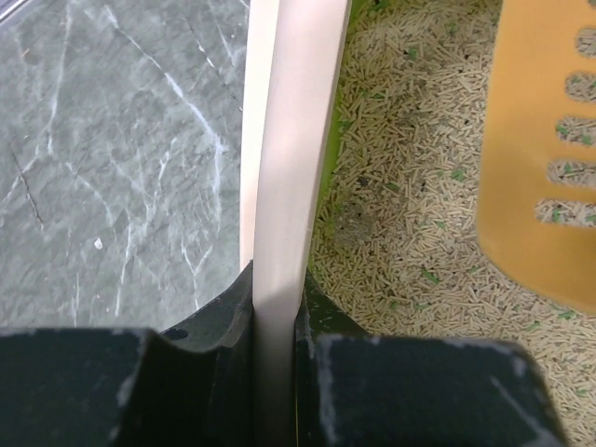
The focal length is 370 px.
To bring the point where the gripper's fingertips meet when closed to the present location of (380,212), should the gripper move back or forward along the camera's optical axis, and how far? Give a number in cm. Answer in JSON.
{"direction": "forward", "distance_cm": 7.1}

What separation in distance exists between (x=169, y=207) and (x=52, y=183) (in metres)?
0.13

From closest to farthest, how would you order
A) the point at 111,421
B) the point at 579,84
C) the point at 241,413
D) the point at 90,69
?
the point at 111,421 < the point at 241,413 < the point at 579,84 < the point at 90,69

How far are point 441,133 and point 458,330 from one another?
117mm

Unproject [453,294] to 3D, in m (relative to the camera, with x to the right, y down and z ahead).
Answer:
(0.093, 0.041, 0.216)

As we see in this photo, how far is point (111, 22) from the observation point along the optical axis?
0.36 m

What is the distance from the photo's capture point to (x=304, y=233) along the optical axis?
0.296ft

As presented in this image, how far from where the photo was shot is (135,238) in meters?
0.33

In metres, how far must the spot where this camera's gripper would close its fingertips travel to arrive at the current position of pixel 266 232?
0.06

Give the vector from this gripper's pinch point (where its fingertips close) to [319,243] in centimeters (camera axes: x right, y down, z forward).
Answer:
(2.0, -0.7, 7.9)

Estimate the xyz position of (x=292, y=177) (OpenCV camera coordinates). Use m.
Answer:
(-0.001, -0.011, 0.086)

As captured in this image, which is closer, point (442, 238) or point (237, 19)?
point (442, 238)

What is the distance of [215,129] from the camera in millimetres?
325

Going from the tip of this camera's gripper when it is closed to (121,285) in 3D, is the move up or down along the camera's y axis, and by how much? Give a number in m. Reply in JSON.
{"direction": "down", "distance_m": 0.036}

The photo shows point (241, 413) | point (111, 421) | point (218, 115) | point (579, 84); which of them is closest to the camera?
point (111, 421)

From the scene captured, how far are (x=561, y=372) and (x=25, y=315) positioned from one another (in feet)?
1.43

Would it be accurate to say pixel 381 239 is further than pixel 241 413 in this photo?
Yes

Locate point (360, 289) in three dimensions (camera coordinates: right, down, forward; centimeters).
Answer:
(4.0, 3.9, 22.6)

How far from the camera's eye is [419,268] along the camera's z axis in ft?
0.72

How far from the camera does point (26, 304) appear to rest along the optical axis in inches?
13.56

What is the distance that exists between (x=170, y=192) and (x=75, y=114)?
0.14 metres

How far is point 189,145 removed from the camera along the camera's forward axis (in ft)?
1.08

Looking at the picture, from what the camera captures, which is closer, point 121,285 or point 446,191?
point 446,191

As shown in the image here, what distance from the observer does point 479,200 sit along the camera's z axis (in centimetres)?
21.1

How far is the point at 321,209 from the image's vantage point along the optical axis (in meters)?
0.23

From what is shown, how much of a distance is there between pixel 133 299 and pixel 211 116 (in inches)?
6.97

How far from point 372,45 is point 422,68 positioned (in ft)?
0.11
